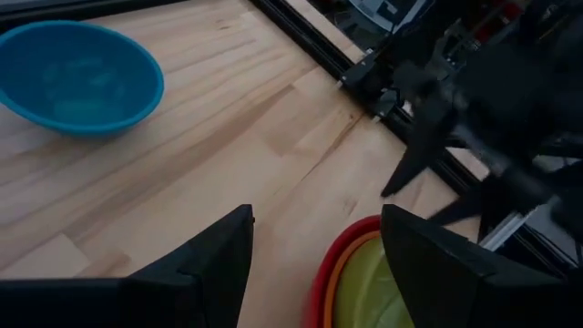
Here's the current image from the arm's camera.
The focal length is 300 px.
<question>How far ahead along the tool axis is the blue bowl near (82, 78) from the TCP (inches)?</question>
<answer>Roughly 11 inches ahead of the tips.</answer>
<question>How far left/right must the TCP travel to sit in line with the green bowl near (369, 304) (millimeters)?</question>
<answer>Something like 58 millimeters to the right.</answer>
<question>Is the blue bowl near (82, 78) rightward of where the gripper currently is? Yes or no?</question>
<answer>No.</answer>
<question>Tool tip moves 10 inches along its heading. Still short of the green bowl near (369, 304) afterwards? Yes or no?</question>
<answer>No.</answer>
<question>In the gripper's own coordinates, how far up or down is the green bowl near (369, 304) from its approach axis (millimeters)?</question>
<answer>Go 152 millimeters down.</answer>
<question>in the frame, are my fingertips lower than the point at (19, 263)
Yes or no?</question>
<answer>No.</answer>
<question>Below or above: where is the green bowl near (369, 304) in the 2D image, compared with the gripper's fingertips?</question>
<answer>The green bowl near (369, 304) appears below the gripper's fingertips in the 2D image.</answer>
